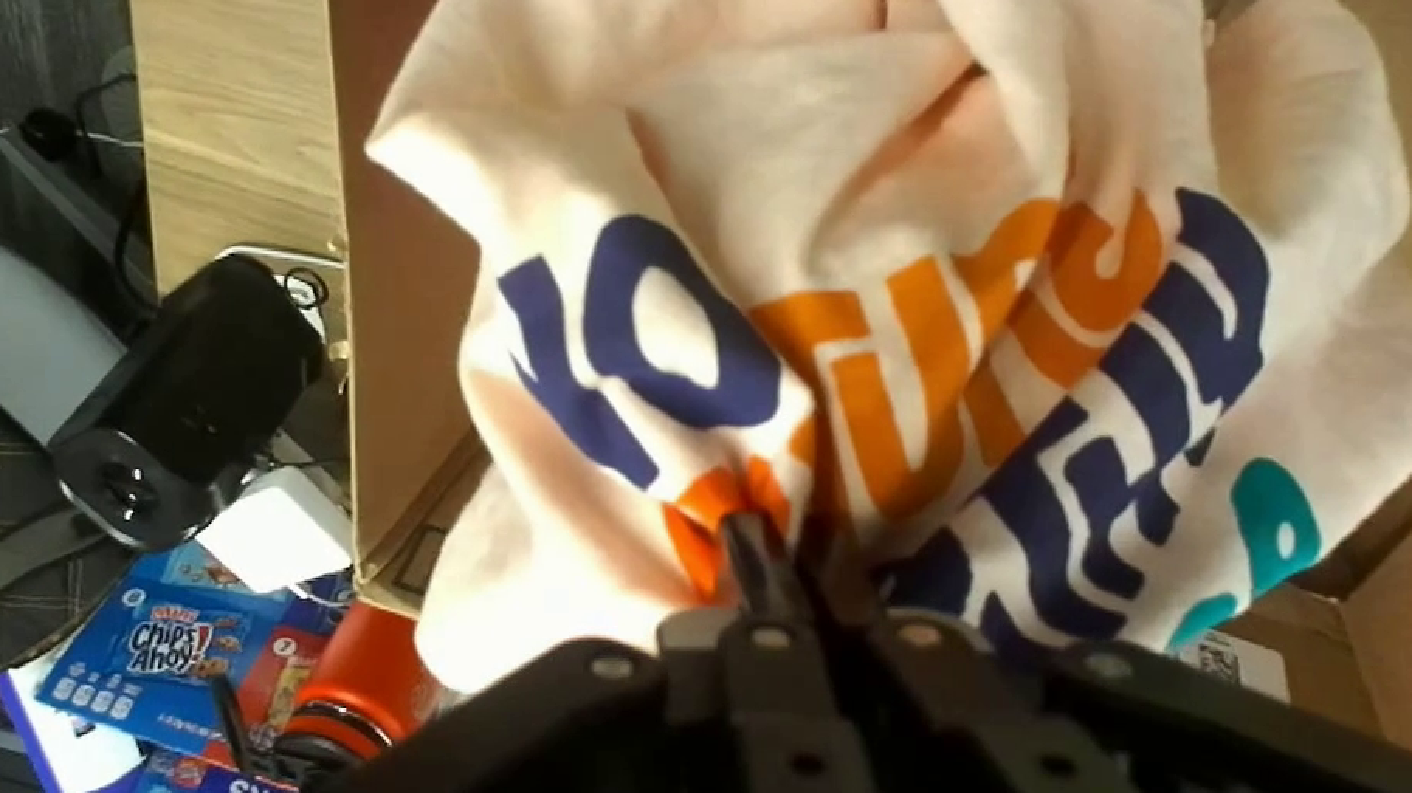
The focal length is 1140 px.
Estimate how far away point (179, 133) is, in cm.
71.4
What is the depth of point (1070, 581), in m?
0.152
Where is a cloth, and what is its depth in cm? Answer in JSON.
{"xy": [944, 293], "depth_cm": 15.8}
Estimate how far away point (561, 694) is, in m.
0.115
